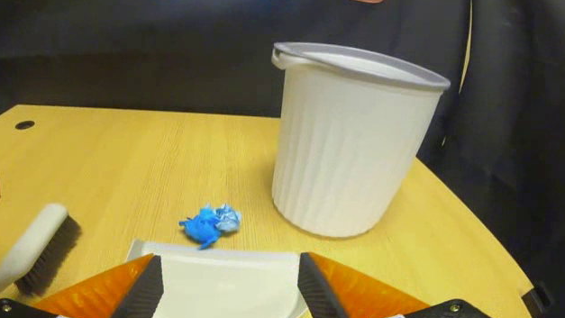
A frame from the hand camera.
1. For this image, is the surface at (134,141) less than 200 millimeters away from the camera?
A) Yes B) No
B
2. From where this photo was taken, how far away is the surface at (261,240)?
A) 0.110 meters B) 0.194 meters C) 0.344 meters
C
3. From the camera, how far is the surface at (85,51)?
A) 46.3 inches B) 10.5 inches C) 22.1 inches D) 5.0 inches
C
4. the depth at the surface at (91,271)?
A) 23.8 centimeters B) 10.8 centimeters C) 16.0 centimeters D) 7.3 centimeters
A
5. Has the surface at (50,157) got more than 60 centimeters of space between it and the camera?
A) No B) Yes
A
